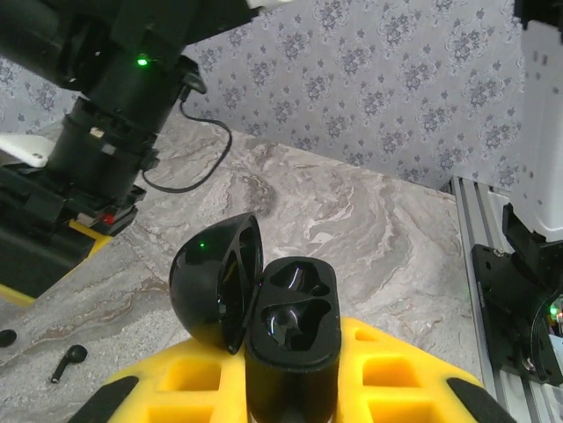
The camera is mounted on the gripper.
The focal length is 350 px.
The straight-line distance between the black charging case at <293, 339> and the spot at pixel <391, 130> is 66 cm.
Seen from the camera, the spot at pixel <38, 240> lies at a depth of 22 cm.
The camera's distance to the black charging case at <293, 339> comes out to 8 cm.
Along the camera's viewing axis, the spot at pixel <235, 203> is 51 cm out.
The camera is separated from the spot at pixel <389, 192> by 60 cm.
The spot at pixel <389, 192> and the spot at pixel <527, 85> are 33 cm apart.
